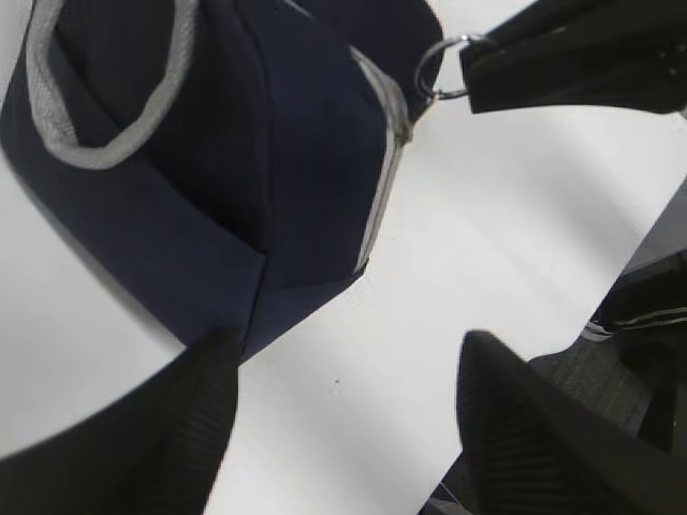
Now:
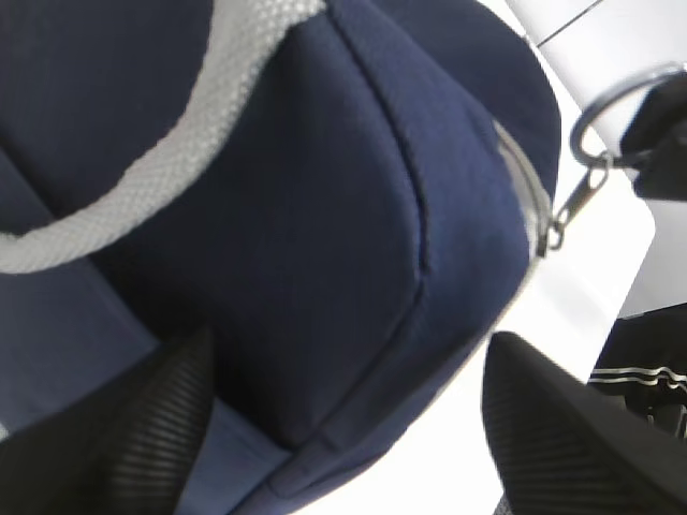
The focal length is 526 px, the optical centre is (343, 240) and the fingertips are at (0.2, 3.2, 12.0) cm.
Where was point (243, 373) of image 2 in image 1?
[239, 212]
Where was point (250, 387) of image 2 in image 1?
[244, 220]
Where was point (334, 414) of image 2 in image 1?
[274, 220]
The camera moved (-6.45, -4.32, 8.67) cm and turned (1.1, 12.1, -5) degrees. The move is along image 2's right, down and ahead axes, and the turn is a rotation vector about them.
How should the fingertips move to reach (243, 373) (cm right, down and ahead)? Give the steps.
Match in image 1: (239, 212)
Lens distortion: small
With the camera's turn undone = (239, 212) rotated by (-1.1, -12.1, 5) degrees = (120, 206)
Disparity in y = 206 - 373 = -167 px
Pixels from centre = 206 - 240 = -34 px
Depth = (focal length * move down - pixels from centre * move ahead) / disparity = (526 * (-4.32) - (-34) * 8.67) / (-167) = (-2272.32 - (-294.78)) / (-167) = -1977.54 / (-167) = 11.8 cm
Right of the camera = (x - centre x) * depth / focal length = (243 - 343) * 11.8 / 526 = -2.2 cm
Down from the camera = (y - centre y) * depth / focal length = (373 - 240) * 11.8 / 526 = 3.0 cm
Offset = (right, down, depth) - fingertips = (-2.2, 3.0, 11.8) - (0.2, 3.2, 12.0) = (-2.4, -0.2, -0.2) cm
Is that point where the fingertips would close? maybe
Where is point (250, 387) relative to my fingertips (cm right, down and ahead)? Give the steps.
Match in image 1: (244, 220)
Lens distortion: small
With the camera's turn undone = (244, 220) rotated by (-1.1, -12.1, 5) degrees = (124, 215)
Disparity in y = 215 - 387 = -172 px
Pixels from centre = 215 - 240 = -25 px
Depth = (focal length * move down - pixels from centre * move ahead) / disparity = (526 * (-4.32) - (-25) * 8.67) / (-172) = (-2272.32 - (-216.75)) / (-172) = -2055.57 / (-172) = 12.0 cm
Right of the camera = (x - centre x) * depth / focal length = (250 - 343) * 12.0 / 526 = -2.1 cm
Down from the camera = (y - centre y) * depth / focal length = (387 - 240) * 12.0 / 526 = 3.4 cm
Offset = (right, down, depth) - fingertips = (-2.1, 3.4, 12.0) - (0.2, 3.2, 12.0) = (-2.3, 0.2, 0.0) cm
Is that point where the fingertips would close? maybe
